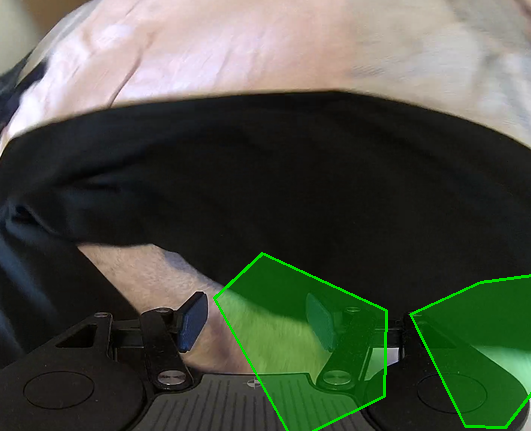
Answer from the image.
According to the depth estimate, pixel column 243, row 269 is nineteen centimetres from the camera.
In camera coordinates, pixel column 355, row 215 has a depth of nineteen centimetres.
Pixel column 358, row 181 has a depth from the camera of twenty centimetres.
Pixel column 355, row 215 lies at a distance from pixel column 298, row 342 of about nine centimetres.
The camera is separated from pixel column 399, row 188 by nineteen centimetres.
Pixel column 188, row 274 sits nineteen centimetres from the camera.
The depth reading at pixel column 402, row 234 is eighteen centimetres.
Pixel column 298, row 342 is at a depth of seventeen centimetres.
